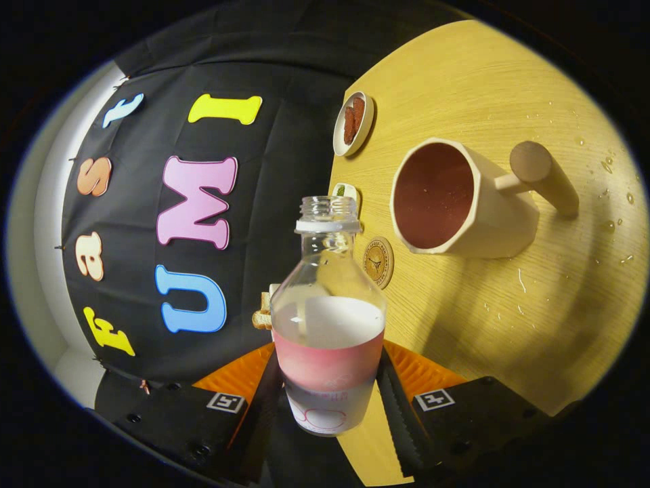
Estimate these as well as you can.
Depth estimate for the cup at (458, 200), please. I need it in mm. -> 184
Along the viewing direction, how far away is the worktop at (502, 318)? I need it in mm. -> 137
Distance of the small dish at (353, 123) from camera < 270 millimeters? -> No.
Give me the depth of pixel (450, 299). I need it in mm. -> 206
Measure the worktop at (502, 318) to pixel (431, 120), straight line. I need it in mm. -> 308
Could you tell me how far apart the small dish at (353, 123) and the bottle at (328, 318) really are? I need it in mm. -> 598
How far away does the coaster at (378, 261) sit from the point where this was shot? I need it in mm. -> 370
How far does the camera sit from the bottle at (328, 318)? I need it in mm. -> 94
